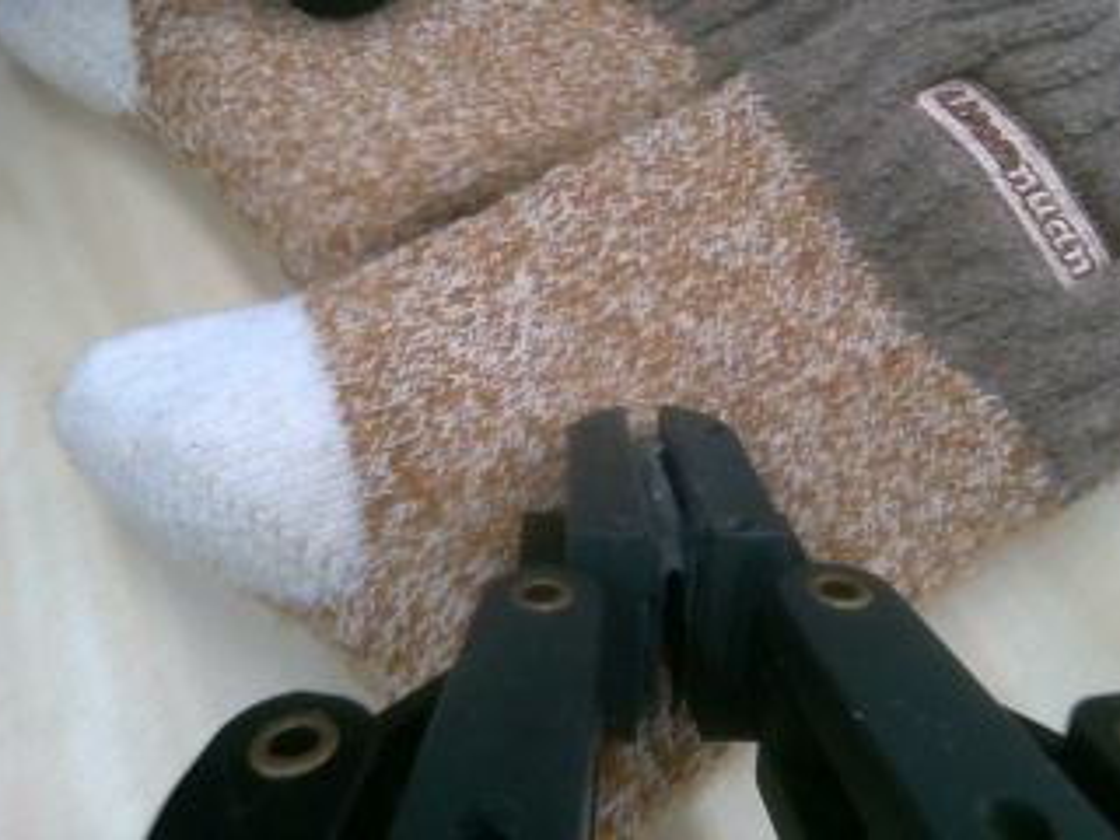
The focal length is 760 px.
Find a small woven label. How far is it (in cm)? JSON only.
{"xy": [1016, 180], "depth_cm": 12.0}
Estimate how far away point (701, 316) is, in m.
0.113
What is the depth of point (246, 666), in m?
0.117
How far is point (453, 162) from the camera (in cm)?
13.1
